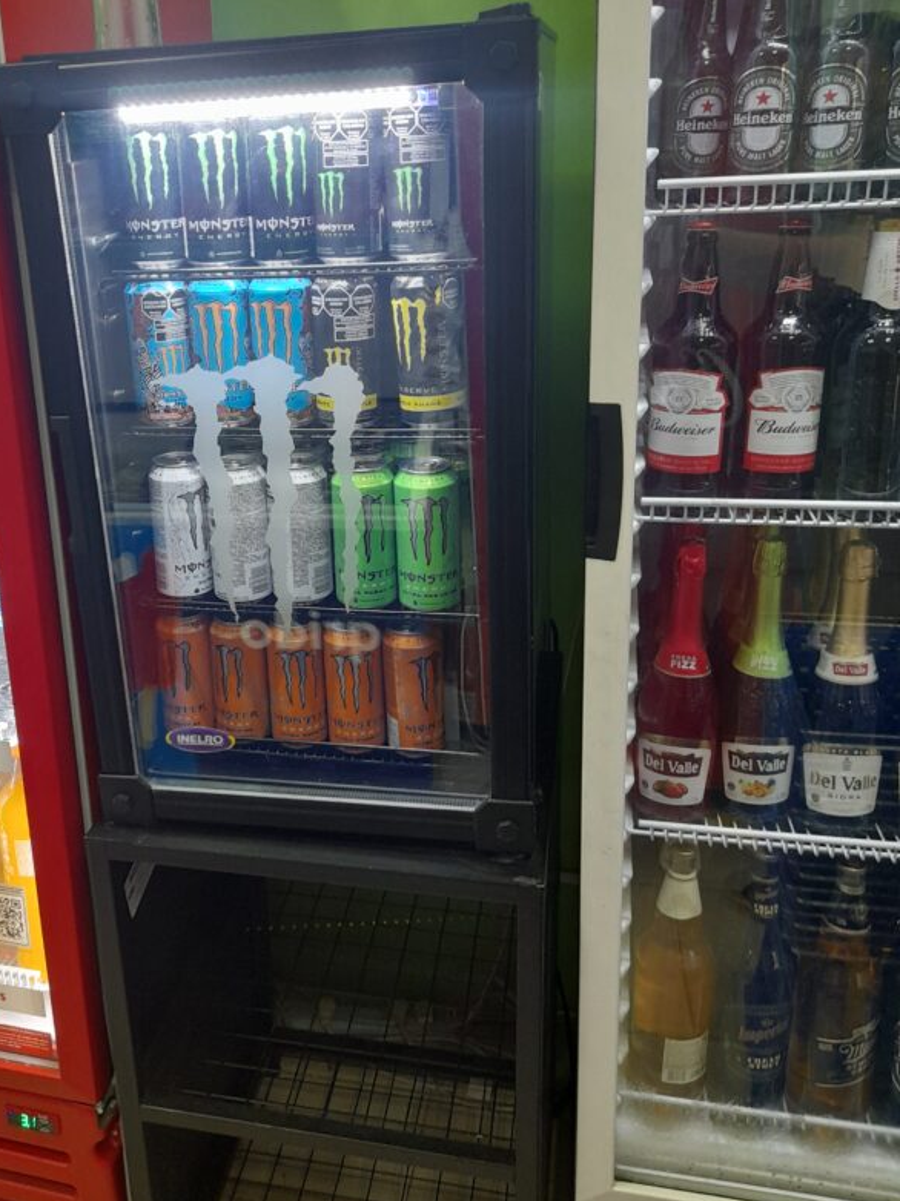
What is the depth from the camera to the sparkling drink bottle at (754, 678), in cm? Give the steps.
Edge pixels: (778, 531), (745, 821)
Actual size parallel to the image plane ≈ 31.7 cm
Apparent size = sqrt((778 - 745)^2 + (821 - 531)^2) = 292 px
Focal length ≈ 1130 px
Distance from the camera = focal length * actual size / apparent size = 1130 * 31.7 / 292 = 122.7 cm
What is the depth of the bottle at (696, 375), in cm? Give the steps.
Edge pixels: (705, 222), (684, 494)
Actual size parallel to the image plane ≈ 27.7 cm
Apparent size = sqrt((705 - 684)^2 + (494 - 222)^2) = 273 px
Distance from the camera = focal length * actual size / apparent size = 1130 * 27.7 / 273 = 114.7 cm
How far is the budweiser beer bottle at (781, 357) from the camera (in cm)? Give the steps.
Edge pixels: (794, 220), (778, 498)
Actual size parallel to the image plane ≈ 27.8 cm
Apparent size = sqrt((794 - 778)^2 + (498 - 220)^2) = 278 px
Distance from the camera = focal length * actual size / apparent size = 1130 * 27.8 / 278 = 113.0 cm
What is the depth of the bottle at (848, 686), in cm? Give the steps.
Edge pixels: (849, 540), (849, 832)
Actual size parallel to the image plane ≈ 31.1 cm
Apparent size = 832 - 540 = 292 px
Distance from the camera = focal length * actual size / apparent size = 1130 * 31.1 / 292 = 120.4 cm
